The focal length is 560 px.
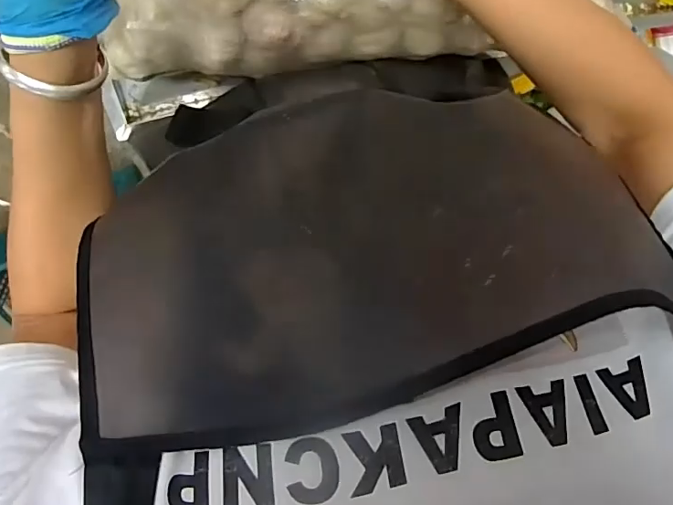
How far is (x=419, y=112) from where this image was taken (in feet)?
0.860

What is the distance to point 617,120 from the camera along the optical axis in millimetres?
320

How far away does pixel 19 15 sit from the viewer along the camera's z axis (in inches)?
7.71

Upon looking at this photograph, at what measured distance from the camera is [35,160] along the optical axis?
25.7 centimetres

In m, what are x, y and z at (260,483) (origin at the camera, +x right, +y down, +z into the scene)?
(-0.025, 0.079, 0.178)

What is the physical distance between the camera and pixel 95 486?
173 mm

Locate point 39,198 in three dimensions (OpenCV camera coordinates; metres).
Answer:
(-0.161, -0.023, 0.274)

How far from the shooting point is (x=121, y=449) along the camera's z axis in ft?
0.597

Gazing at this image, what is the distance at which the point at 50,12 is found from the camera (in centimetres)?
19.8

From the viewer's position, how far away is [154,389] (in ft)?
0.651

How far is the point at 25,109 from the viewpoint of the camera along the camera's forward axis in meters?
0.240
